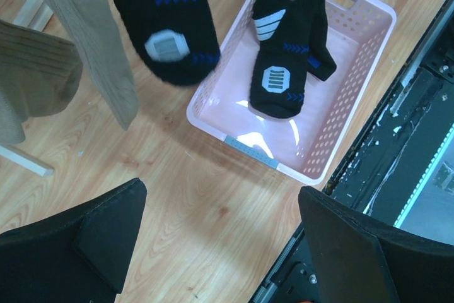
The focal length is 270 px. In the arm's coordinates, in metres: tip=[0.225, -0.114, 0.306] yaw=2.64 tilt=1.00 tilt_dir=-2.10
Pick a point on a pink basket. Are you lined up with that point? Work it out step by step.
Pink basket: pixel (293, 143)
Going straight down, the gripper lands at: (213, 189)
Error right in the picture ≈ 0.130 m
Error up in the picture ≈ 0.078 m
Picture right, in the arm's axes = (cos(yaw), sin(yaw)) = (cos(2.64), sin(2.64)) = (-0.877, 0.481)
Picture up, in the arm's axes = (-sin(yaw), cos(yaw)) = (-0.481, -0.877)
Move = error right · picture right + error up · picture up = 0.130 · (-0.877, 0.481) + 0.078 · (-0.481, -0.877) = (-0.152, -0.006) m
Target = tip + move = (0.225, -0.114) + (-0.152, -0.006) = (0.073, -0.120) m
Distance to move = √((-0.152)² + (-0.006)²) = 0.152 m
Lined up (within 0.02 m)? 0.152 ≥ 0.02, so no
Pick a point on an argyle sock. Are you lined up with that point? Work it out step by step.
Argyle sock: pixel (323, 66)
Going straight down, the gripper lands at: (213, 189)
Error right in the picture ≈ 0.174 m
Error up in the picture ≈ 0.204 m
Picture right, in the arm's axes = (cos(yaw), sin(yaw)) = (cos(2.64), sin(2.64)) = (-0.877, 0.481)
Picture up, in the arm's axes = (-sin(yaw), cos(yaw)) = (-0.481, -0.877)
Move = error right · picture right + error up · picture up = 0.174 · (-0.877, 0.481) + 0.204 · (-0.481, -0.877) = (-0.251, -0.095) m
Target = tip + move = (0.225, -0.114) + (-0.251, -0.095) = (-0.026, -0.209) m
Distance to move = √((-0.251)² + (-0.095)²) = 0.268 m
Lined up (within 0.02 m)? 0.268 ≥ 0.02, so no
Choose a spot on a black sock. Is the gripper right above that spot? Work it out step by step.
Black sock: pixel (282, 20)
Going straight down, the gripper lands at: (213, 189)
Error right in the picture ≈ 0.097 m
Error up in the picture ≈ 0.256 m
Picture right, in the arm's axes = (cos(yaw), sin(yaw)) = (cos(2.64), sin(2.64)) = (-0.877, 0.481)
Picture up, in the arm's axes = (-sin(yaw), cos(yaw)) = (-0.481, -0.877)
Move = error right · picture right + error up · picture up = 0.097 · (-0.877, 0.481) + 0.256 · (-0.481, -0.877) = (-0.208, -0.178) m
Target = tip + move = (0.225, -0.114) + (-0.208, -0.178) = (0.017, -0.292) m
Distance to move = √((-0.208)² + (-0.178)²) = 0.274 m
Lined up (within 0.02 m)? 0.274 ≥ 0.02, so no
